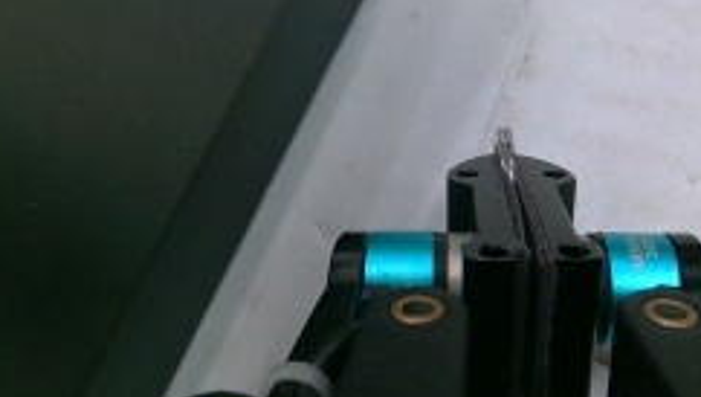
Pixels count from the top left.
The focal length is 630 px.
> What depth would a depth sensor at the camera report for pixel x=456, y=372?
0.062 meters.
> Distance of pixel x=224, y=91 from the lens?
0.147 meters.
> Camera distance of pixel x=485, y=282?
0.078 meters.
